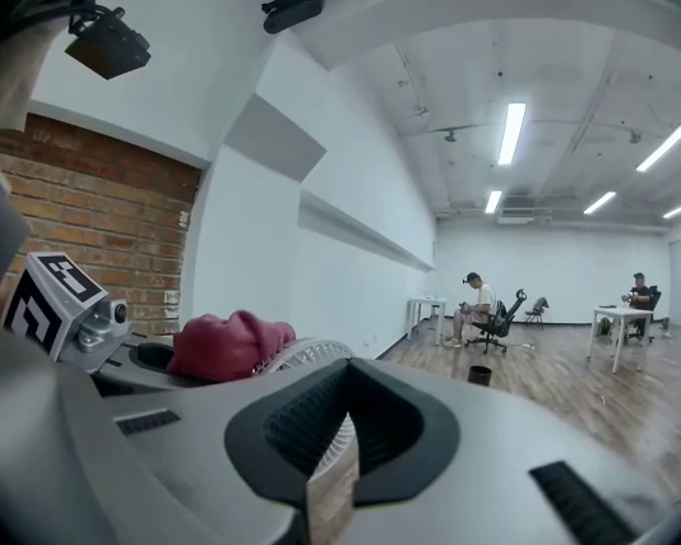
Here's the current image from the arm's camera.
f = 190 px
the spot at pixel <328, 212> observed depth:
1.26 m.
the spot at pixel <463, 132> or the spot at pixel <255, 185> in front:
The spot at pixel <255, 185>.
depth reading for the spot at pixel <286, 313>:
0.84 m.
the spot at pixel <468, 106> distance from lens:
1.58 m.
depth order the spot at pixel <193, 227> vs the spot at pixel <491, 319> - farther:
The spot at pixel <491, 319>.
